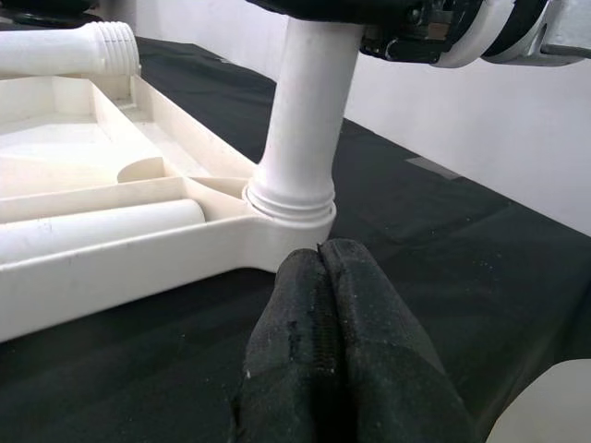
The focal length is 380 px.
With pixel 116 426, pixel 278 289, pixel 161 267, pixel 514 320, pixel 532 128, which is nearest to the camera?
pixel 278 289

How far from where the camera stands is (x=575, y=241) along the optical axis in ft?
1.228

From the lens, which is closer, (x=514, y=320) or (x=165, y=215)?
(x=165, y=215)

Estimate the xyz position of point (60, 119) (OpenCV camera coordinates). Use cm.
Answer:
(-22.6, -9.8, 36.2)

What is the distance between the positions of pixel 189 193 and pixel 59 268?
0.069m

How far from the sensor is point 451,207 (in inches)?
15.34

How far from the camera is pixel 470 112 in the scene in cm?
45.1

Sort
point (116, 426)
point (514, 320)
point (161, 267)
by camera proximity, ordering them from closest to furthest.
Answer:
point (116, 426) → point (161, 267) → point (514, 320)

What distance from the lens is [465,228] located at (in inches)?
13.99

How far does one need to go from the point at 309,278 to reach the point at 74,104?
39.4 cm

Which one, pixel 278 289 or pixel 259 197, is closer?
pixel 278 289

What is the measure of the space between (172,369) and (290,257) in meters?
0.112

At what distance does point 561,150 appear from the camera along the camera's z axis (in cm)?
39.0

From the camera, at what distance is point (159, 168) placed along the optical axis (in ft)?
0.715

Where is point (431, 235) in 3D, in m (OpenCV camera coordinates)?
(0.117, 0.012, 0.329)

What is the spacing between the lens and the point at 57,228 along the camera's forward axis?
0.149 m

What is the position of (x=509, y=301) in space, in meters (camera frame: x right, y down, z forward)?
(0.150, 0.056, 0.267)

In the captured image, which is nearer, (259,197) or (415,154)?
(259,197)

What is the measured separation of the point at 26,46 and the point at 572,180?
0.528 meters

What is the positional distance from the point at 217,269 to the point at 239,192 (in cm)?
4.6

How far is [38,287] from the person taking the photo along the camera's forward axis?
0.502 feet

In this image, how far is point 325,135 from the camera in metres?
0.204
